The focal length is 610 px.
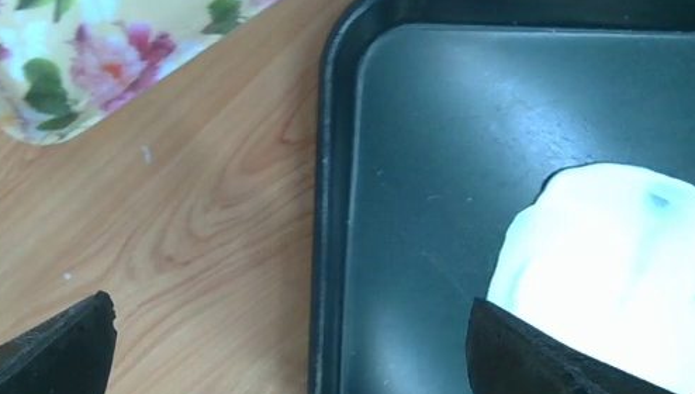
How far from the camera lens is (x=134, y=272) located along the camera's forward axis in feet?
0.838

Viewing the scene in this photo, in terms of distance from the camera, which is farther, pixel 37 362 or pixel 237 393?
pixel 237 393

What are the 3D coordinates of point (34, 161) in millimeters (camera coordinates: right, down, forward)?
(-131, -15, 246)

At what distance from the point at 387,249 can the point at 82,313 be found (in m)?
0.159

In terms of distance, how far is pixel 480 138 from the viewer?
0.260 metres

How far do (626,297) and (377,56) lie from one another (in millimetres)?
149

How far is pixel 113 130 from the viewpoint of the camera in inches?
9.71

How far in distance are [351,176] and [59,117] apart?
0.121 meters

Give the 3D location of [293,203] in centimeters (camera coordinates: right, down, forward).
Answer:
(-2.3, 0.3, 25.7)

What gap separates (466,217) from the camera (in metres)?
0.264

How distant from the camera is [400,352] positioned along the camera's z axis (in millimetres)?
270

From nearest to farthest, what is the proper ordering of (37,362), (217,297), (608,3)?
(37,362) → (608,3) → (217,297)

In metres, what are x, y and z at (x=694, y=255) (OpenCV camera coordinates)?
(0.147, 0.025, 0.270)

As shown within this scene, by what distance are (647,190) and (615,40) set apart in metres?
0.063

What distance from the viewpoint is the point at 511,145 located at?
10.26 inches

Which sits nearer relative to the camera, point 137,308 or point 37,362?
point 37,362

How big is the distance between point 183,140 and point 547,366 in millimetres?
185

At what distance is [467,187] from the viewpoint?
0.262 m

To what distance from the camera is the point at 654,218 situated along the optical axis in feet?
0.876

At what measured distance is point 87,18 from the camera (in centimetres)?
23.7

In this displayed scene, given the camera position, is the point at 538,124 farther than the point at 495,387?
Yes

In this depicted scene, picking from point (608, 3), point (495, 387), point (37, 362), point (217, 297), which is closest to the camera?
point (37, 362)
